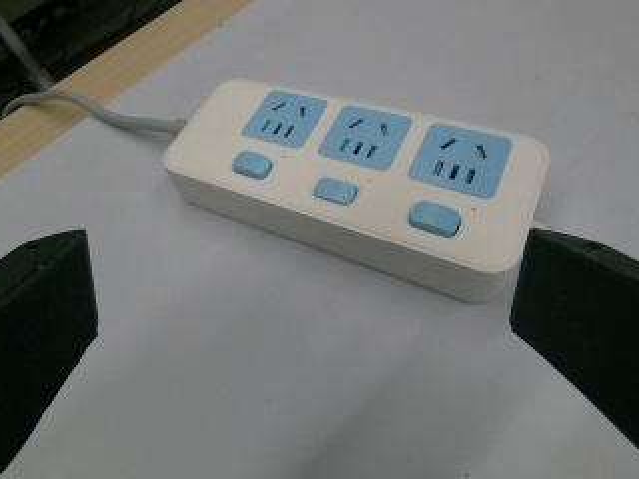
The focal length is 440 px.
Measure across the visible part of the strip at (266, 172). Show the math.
True size ~ 7.4 cm
Edges: (252, 223), (291, 89)
Apparent size = sqrt((291 - 252)**2 + (223 - 89)**2) = 140 px
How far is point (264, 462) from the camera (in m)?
0.16
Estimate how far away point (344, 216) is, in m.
0.18
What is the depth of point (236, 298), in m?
0.20
